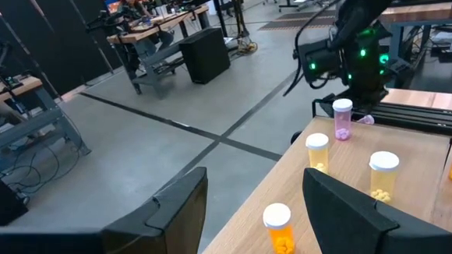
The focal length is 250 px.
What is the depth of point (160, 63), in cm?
367.0
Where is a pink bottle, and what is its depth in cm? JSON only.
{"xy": [343, 104], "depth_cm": 36.4}
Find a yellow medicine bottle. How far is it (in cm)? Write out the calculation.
Position in the image: (277, 211)
Opposite edges: (270, 232), (291, 229)
Span in the image = sqrt((291 - 270)^2 + (232 - 229)^2) = 21 px
True span ≈ 2.1 cm
Depth = focal length * true span / span in the image = 250 * 2.1 / 21 = 25.0 cm
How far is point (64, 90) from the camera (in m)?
3.95
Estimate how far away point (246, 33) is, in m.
4.14
